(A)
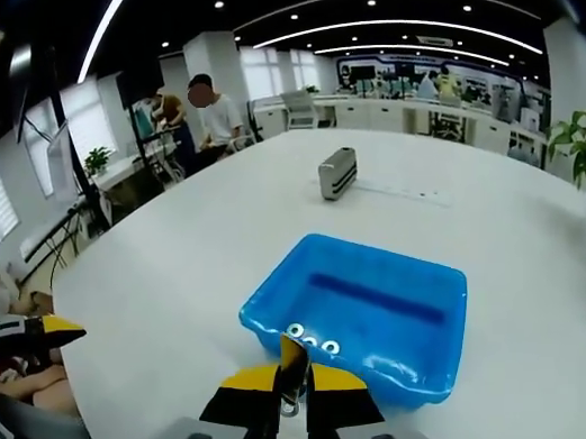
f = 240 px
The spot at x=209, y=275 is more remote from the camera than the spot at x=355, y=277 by 6.3 cm.
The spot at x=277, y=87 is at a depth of 479.2 cm.
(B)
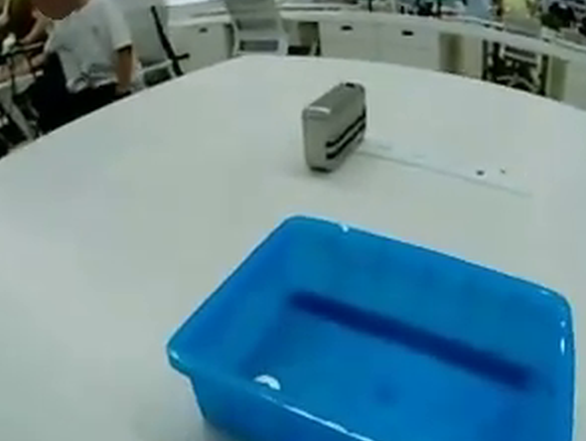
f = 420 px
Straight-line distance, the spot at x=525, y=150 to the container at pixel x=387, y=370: 42.5 cm.
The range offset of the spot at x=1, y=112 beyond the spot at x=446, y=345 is 149.8 cm.
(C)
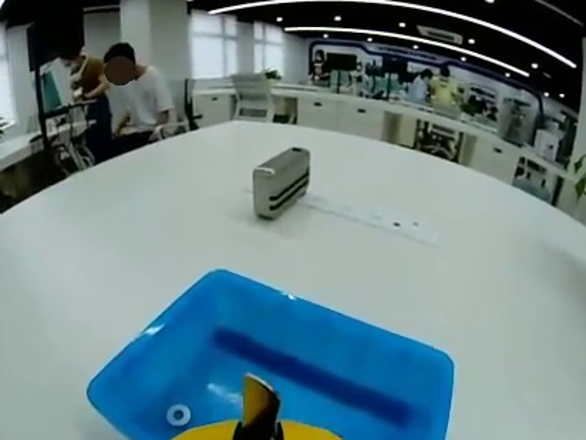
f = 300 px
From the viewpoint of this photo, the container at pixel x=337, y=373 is 17.7 cm away.
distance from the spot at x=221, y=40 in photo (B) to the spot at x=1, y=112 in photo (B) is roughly 160.5 cm
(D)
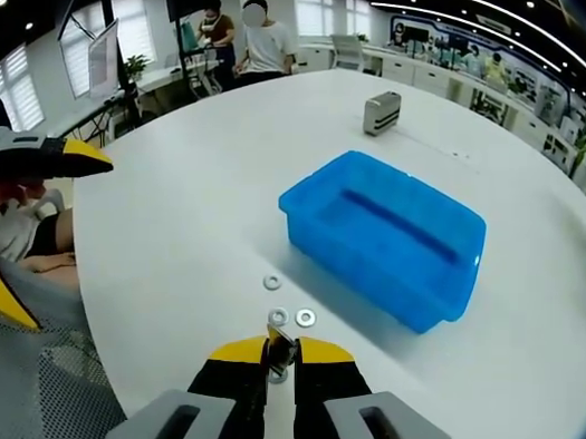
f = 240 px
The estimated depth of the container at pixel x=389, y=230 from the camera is 23.3 cm.
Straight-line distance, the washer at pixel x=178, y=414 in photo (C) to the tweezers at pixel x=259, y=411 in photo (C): 10.6 cm.
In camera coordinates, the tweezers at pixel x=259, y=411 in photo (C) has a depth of 7.9 cm.
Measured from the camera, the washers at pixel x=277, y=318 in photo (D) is 17.5 cm away.
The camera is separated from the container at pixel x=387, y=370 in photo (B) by 21.0 cm.
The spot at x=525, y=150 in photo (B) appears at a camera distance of 49.5 cm.
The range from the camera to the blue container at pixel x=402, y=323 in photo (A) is 19.4 cm.
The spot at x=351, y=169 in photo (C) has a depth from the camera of 59.4 cm.
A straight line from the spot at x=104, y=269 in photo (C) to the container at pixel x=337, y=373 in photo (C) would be 25.3 cm long.
